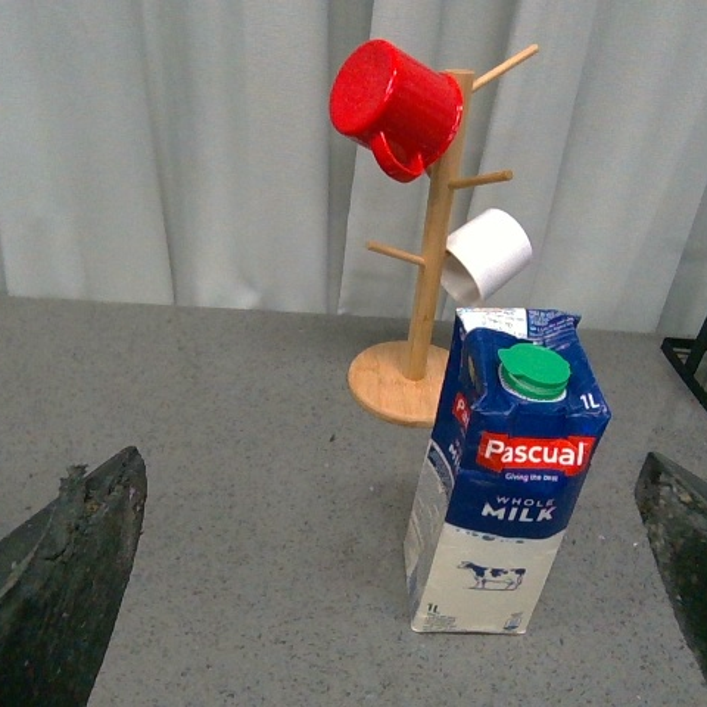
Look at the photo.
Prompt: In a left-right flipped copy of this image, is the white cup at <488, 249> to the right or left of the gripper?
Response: left

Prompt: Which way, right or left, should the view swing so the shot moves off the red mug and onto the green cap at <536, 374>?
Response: right

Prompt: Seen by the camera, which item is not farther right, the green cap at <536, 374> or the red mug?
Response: the red mug

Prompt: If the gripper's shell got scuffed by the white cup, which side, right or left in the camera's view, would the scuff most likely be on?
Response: right

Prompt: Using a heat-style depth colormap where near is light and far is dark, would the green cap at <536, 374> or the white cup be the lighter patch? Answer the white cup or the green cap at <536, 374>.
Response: the green cap

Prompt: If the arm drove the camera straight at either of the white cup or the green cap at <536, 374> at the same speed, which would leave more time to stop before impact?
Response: the white cup

